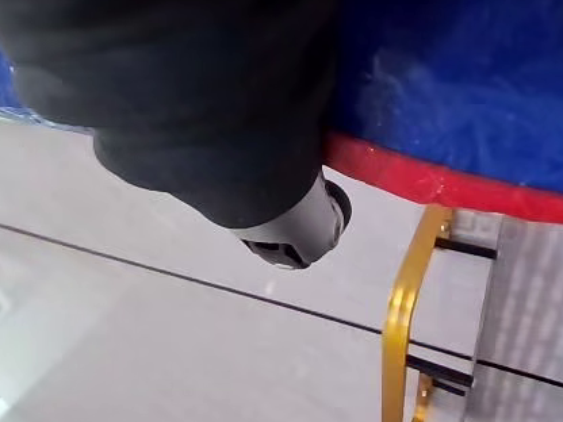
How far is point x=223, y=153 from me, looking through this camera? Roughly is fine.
7 centimeters
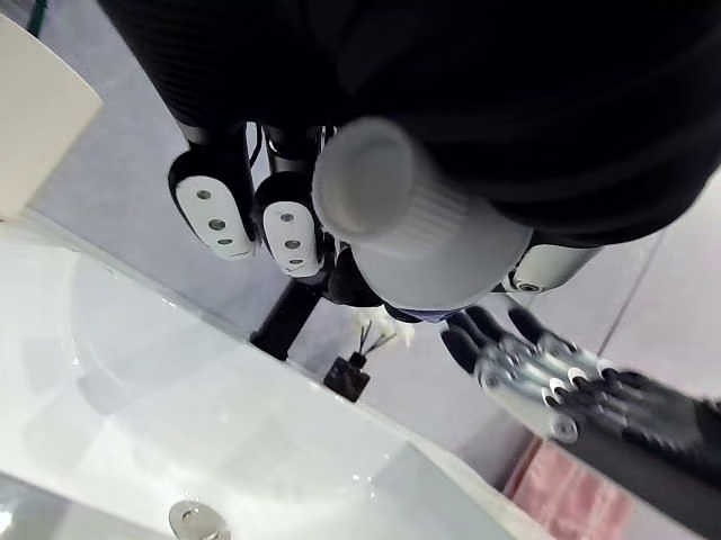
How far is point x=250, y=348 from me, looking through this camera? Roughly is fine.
36 centimeters
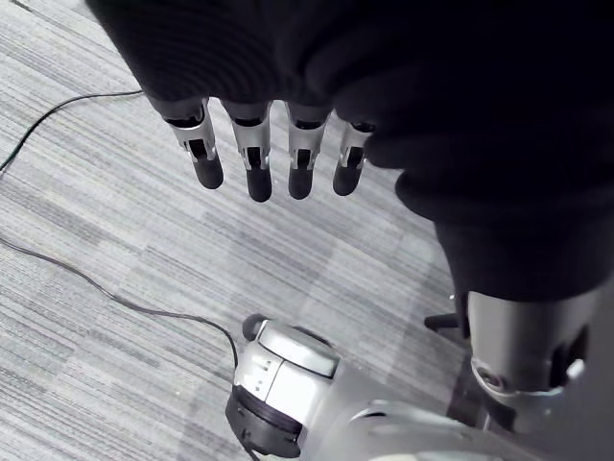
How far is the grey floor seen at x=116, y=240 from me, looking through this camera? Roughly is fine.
55 centimeters
